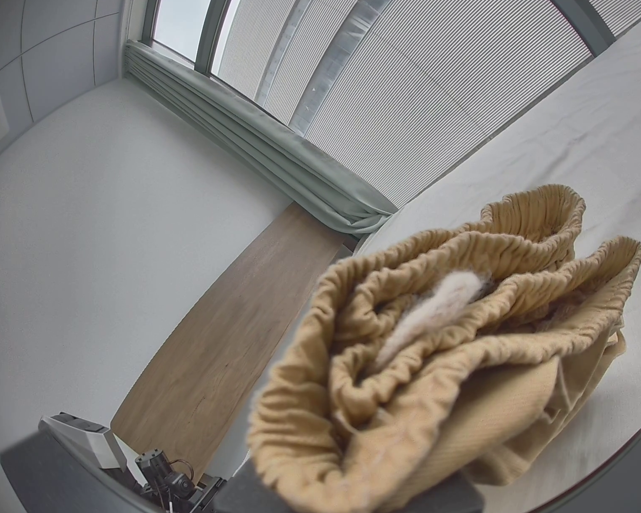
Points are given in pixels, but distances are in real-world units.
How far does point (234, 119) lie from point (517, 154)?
4.385 feet

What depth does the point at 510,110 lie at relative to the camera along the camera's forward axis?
0.579 meters

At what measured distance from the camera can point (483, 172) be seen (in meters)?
0.545

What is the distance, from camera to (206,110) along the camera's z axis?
3.637 feet

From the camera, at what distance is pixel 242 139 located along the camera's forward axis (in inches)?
45.03

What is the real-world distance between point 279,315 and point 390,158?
36.76 inches

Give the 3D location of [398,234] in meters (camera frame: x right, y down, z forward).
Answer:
(0.314, -0.091, 0.838)

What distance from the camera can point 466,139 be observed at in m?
0.761

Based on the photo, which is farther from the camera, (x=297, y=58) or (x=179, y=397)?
(x=297, y=58)

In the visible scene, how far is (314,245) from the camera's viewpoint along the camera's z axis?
4.023 ft

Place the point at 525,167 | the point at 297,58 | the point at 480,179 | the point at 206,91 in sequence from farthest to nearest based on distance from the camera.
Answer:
1. the point at 206,91
2. the point at 297,58
3. the point at 480,179
4. the point at 525,167

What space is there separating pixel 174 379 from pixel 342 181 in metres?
1.178

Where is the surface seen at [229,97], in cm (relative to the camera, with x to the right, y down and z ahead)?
(-54.1, -90.2, 104.5)

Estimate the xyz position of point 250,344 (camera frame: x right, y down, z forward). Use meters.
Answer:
(-0.299, 0.366, 0.864)

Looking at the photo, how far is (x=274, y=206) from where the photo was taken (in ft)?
4.147

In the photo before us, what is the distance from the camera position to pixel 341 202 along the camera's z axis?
1175mm

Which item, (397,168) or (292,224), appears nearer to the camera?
(397,168)

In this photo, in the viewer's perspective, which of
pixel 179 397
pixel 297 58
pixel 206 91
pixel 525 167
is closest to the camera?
pixel 525 167

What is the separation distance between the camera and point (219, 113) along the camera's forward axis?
3.638ft

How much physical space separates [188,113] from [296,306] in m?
1.405

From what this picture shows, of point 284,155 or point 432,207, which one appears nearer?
point 432,207

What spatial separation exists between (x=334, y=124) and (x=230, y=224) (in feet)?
2.435

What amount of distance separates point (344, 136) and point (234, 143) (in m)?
0.659
